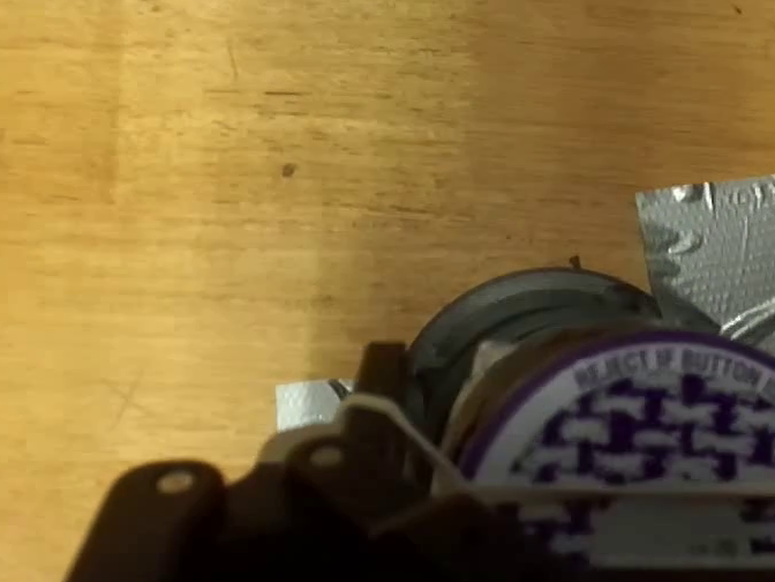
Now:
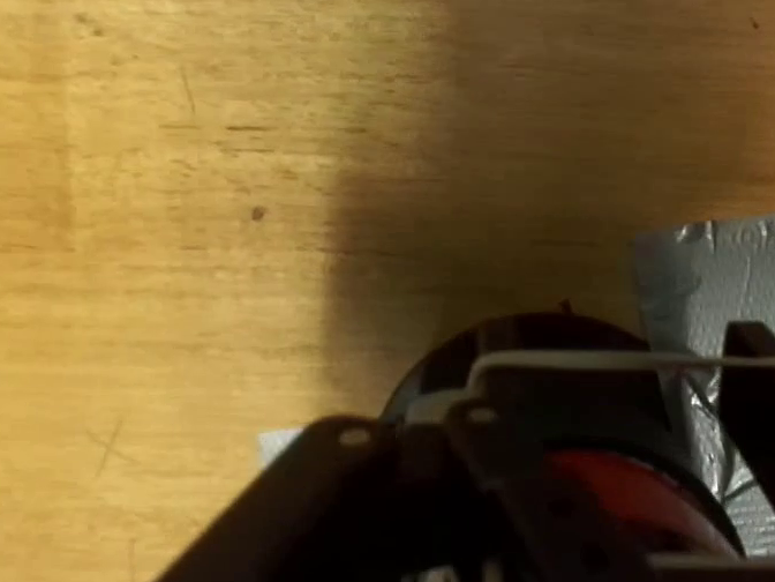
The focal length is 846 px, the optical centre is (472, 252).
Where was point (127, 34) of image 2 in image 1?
[183, 9]
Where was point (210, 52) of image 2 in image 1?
[255, 26]
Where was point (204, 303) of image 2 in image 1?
[231, 254]
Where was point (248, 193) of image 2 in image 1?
[281, 151]
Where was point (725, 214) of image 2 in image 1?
[722, 176]
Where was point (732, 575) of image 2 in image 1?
on the gripper
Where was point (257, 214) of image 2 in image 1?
[288, 171]
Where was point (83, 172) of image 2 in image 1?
[130, 130]
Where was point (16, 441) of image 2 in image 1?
[35, 392]
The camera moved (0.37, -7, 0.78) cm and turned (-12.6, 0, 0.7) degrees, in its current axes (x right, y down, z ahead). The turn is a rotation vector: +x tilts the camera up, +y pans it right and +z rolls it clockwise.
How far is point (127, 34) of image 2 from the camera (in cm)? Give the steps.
In image 1: (183, 9)
Lens distortion: small
With the camera's turn undone = (183, 9) rotated by (12.6, 0, -0.7) degrees = (151, -206)
Disparity in y = -206 − 34 = -240 px
Pixels from centre = -206 − 252 = -458 px
Depth = (focal length × move down − pixels from centre × move ahead) ÷ disparity = (846 × (-7) − (-458) × 0.78) ÷ (-240) = (-5922 − (-357.24)) ÷ (-240) = -5564.76 ÷ (-240) = 23.2 cm
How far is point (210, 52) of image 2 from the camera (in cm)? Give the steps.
In image 1: (255, 26)
Lens distortion: small
With the camera's turn undone = (255, 26) rotated by (12.6, 0, -0.7) degrees = (231, -186)
Disparity in y = -186 − 52 = -238 px
Pixels from centre = -186 − 252 = -438 px
Depth = (focal length × move down − pixels from centre × move ahead) ÷ disparity = (846 × (-7) − (-438) × 0.78) ÷ (-238) = (-5922 − (-341.64)) ÷ (-238) = -5580.36 ÷ (-238) = 23.4 cm
